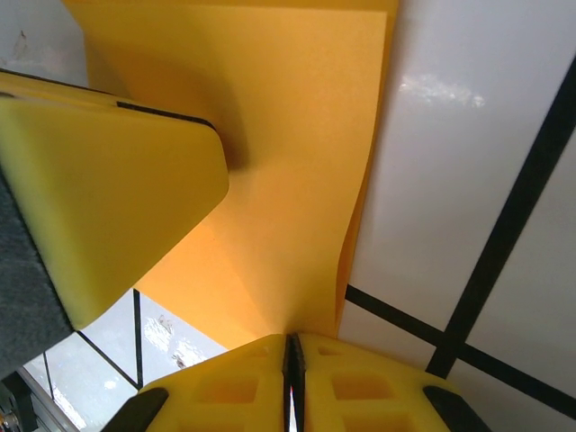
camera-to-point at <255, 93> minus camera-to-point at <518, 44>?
The depth gap between the point at <518, 44> and the farther point at <255, 93> is 2.5 centimetres.

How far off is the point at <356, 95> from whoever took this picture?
In camera coordinates, the point at <356, 95> has a depth of 6.4 centimetres.

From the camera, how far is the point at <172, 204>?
The camera is separated from the point at <172, 204> by 6.6 centimetres.

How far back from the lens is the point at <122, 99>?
From where the picture was taken, the point at <122, 99> is about 8.8 centimetres away.

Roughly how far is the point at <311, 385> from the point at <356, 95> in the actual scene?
The estimated distance from the point at <356, 95> to the point at <311, 385> is 5.3 centimetres.

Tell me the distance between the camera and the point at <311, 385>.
Relative to the camera, the point at <311, 385> sits at a depth of 6.4 centimetres.

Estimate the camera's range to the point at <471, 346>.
The depth of the point at <471, 346> is 6.7 centimetres.

